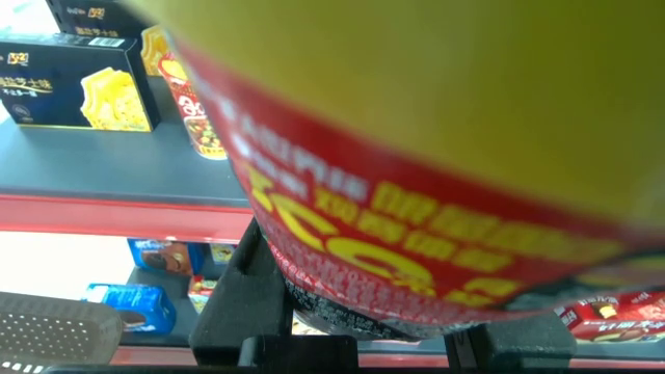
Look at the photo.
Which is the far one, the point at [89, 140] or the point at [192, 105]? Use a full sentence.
Of the pair the point at [89, 140] and the point at [192, 105], the one farther out is the point at [89, 140].
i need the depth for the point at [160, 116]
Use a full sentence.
Seen from the camera, the point at [160, 116] lies at a depth of 431 mm.
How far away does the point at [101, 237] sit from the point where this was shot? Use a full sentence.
In camera coordinates, the point at [101, 237] has a depth of 360 mm.
